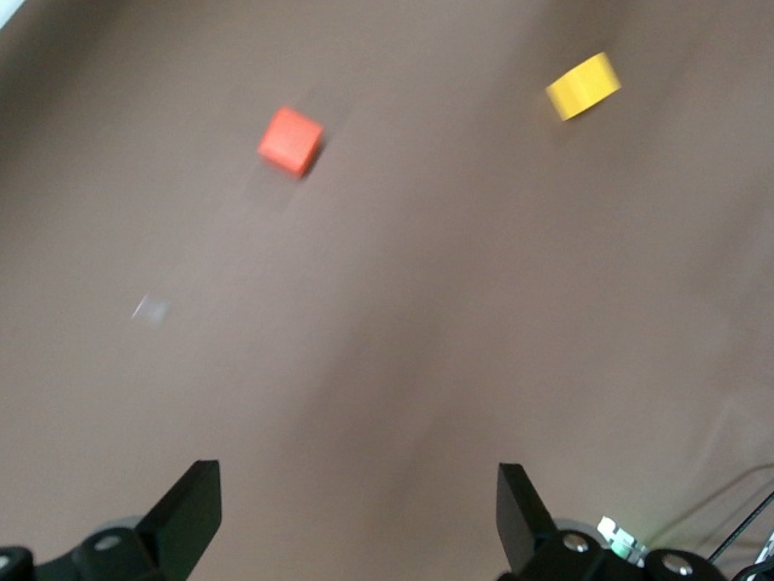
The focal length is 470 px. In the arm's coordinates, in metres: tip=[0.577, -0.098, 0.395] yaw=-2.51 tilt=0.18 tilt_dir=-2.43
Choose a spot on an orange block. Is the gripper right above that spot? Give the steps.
Orange block: at (288, 144)
Going straight down, the gripper lands at: (322, 324)
Error right in the picture ≈ -0.033 m
Error up in the picture ≈ 0.200 m
Picture right, in the arm's axes = (cos(yaw), sin(yaw)) = (cos(-2.51), sin(-2.51)) = (-0.807, -0.590)
Picture up, in the arm's axes = (-sin(yaw), cos(yaw)) = (0.590, -0.807)
Move = error right × picture right + error up × picture up = -0.033 × (-0.807, -0.590) + 0.200 × (0.590, -0.807) = (0.145, -0.142) m
New position = tip + move = (0.577, -0.098) + (0.145, -0.142) = (0.722, -0.240) m
Distance to move = √(0.145² + (-0.142)²) = 0.203 m
Lined up (within 0.02 m)? 0.203 ≥ 0.02, so no
